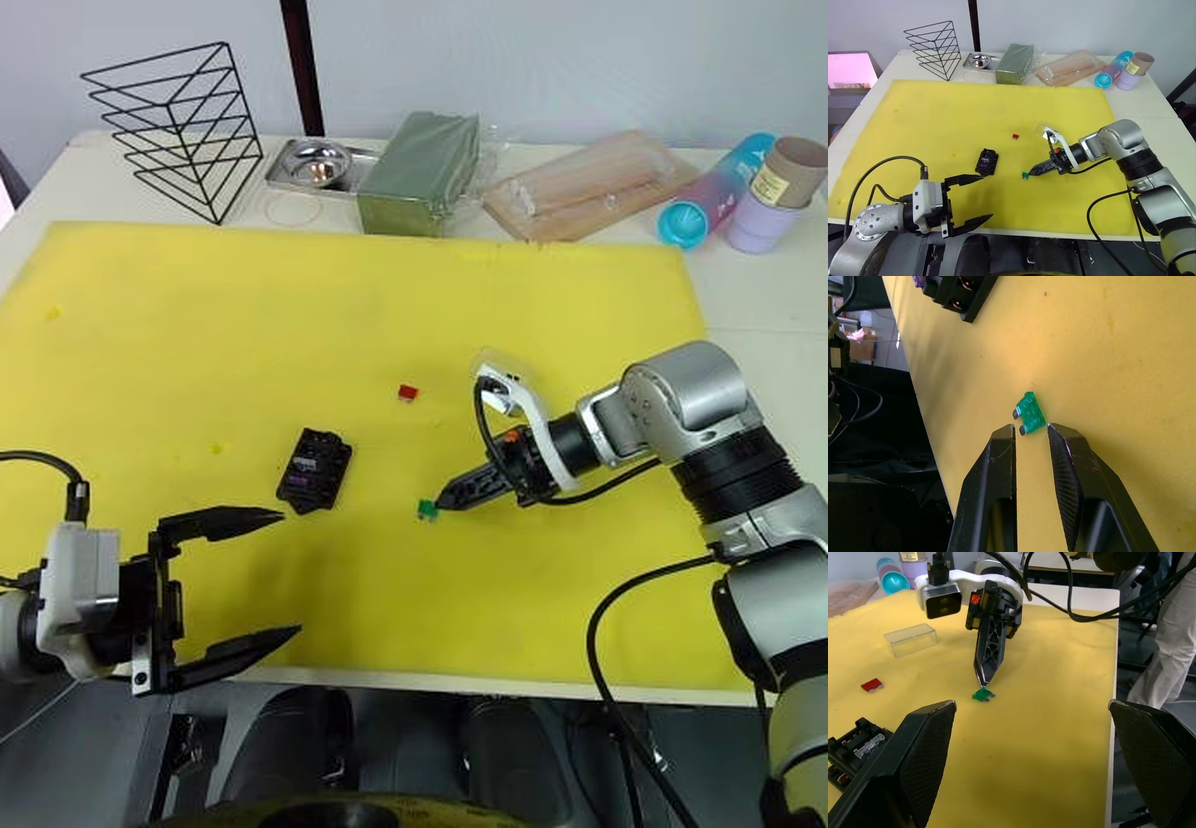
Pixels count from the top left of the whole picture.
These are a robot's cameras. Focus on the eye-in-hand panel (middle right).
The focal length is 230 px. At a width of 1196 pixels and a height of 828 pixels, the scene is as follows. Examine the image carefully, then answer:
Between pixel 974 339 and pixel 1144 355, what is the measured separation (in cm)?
11.7

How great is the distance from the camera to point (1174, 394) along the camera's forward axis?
6.8 centimetres

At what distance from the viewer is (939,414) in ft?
0.712

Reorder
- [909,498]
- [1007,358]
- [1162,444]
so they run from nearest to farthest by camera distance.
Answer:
[1162,444]
[1007,358]
[909,498]

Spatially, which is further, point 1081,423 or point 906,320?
point 906,320

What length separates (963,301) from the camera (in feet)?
0.478

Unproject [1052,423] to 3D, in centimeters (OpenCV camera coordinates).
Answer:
(1.8, 0.5, 10.4)

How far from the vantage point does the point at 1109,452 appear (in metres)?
0.084

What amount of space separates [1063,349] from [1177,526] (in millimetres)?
76

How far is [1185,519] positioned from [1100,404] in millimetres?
43

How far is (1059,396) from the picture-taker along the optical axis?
4.08 inches

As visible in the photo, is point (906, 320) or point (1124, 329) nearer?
point (1124, 329)

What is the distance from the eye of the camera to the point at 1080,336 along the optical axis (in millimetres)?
94

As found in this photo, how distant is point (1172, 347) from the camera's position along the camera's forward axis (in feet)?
0.223

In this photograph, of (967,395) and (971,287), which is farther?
(967,395)

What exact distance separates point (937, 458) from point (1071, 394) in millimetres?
172

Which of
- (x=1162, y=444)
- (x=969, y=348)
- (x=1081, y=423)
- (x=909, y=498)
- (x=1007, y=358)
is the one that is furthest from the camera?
(x=909, y=498)

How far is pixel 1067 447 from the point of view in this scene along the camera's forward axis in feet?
0.257

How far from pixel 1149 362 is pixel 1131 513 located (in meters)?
0.047

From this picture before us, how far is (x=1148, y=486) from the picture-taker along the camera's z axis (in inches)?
2.92

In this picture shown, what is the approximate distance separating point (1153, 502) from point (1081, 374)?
0.171 ft

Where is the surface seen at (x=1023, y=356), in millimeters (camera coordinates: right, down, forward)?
(5, -31, 122)

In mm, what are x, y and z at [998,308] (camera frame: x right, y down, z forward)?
(-9, -64, 138)
